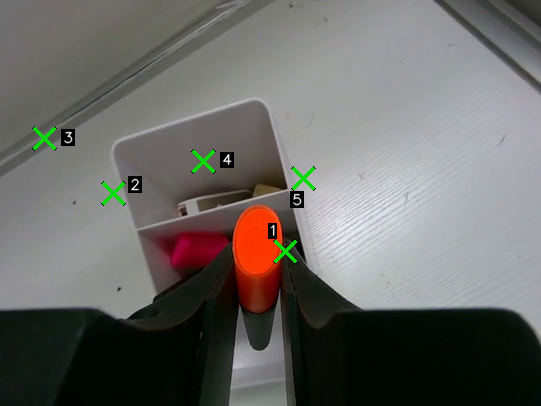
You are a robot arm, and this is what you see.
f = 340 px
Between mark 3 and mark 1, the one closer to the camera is mark 1.
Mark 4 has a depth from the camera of 9 in.
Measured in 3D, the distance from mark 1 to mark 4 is 5 in.
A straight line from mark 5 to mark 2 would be 8 in long.
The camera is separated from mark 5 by 12 in.
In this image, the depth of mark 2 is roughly 14 in.
